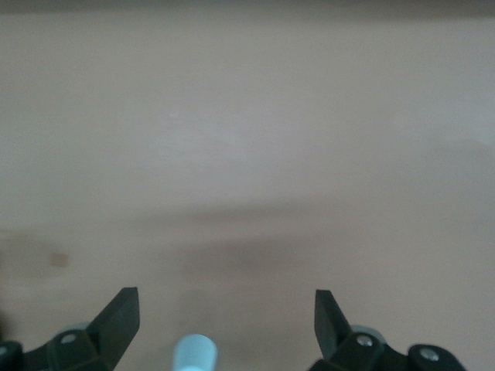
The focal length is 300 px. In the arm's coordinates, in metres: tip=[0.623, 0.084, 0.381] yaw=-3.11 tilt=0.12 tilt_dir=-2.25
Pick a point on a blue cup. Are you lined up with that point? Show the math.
Blue cup: pixel (195, 353)
Going straight down, the gripper lands at: (225, 214)
Error right in the picture ≈ -0.057 m
Error up in the picture ≈ -0.234 m
Picture right, in the arm's axes = (cos(yaw), sin(yaw)) = (cos(-3.11), sin(-3.11)) = (-1.000, -0.032)
Picture up, in the arm's axes = (-sin(yaw), cos(yaw)) = (0.032, -1.000)
Move = error right × picture right + error up × picture up = -0.057 × (-1.000, -0.032) + (-0.234) × (0.032, -1.000) = (0.050, 0.236) m
New position = tip + move = (0.623, 0.084) + (0.050, 0.236) = (0.673, 0.320) m
Distance to move = √(0.050² + 0.236²) = 0.241 m
Lined up (within 0.02 m)? 0.241 ≥ 0.02, so no
